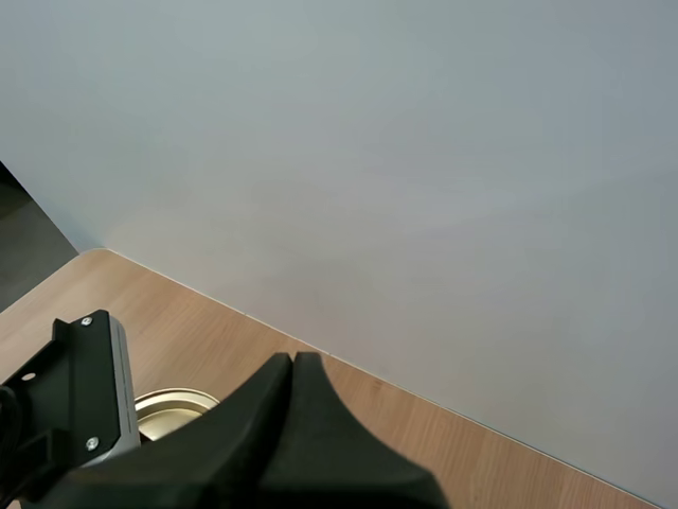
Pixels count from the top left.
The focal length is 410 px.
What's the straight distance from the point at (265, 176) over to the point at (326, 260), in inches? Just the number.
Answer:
3.8
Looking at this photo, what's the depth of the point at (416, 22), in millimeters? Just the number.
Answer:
203
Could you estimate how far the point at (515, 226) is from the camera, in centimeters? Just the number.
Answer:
25.8
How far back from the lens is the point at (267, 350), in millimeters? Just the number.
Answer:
547
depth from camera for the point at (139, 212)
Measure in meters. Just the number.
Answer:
0.533
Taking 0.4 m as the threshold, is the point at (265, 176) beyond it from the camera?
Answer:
no
